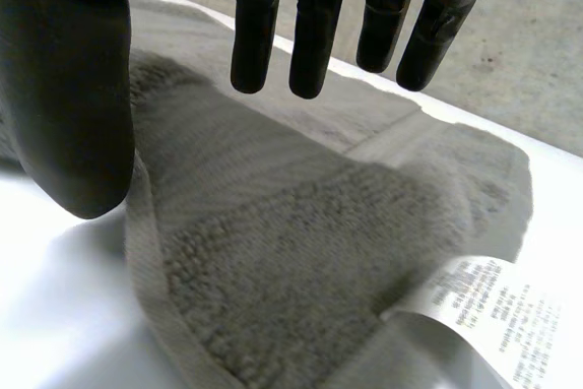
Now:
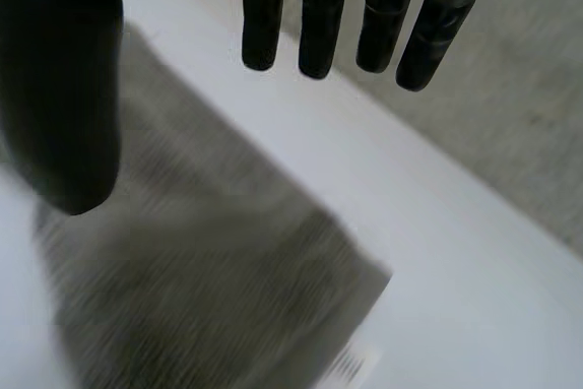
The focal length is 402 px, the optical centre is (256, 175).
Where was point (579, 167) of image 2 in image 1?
out of view
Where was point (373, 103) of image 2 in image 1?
[473, 115]
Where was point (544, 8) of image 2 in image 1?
out of view
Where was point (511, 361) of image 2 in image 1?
out of view
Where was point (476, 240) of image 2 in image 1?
out of view
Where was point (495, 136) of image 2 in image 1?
out of view
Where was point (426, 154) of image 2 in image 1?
[555, 155]
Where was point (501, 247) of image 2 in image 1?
out of view
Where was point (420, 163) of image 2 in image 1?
[558, 164]
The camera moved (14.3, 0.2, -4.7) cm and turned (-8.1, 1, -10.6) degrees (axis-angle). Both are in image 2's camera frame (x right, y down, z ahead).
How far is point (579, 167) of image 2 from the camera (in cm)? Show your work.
In image 1: out of view, so can't triangulate
Estimated depth ≈ 50.6 cm
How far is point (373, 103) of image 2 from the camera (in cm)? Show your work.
In image 1: (473, 115)
Lens distortion: small
With the camera's turn undone = (473, 115) rotated by (8.1, -1, 10.6) degrees = (482, 98)
Parallax in x = 482 - 373 = 109 px
Pixels from centre = 482 - 256 = 226 px
Depth = (focal length × move right - pixels from centre × move ahead) / parallax = (402 × 14.3 - 226 × (-4.7)) / 109 = (5748.6 - (-1062.2)) / 109 = 6810.8 / 109 = 62.5 cm
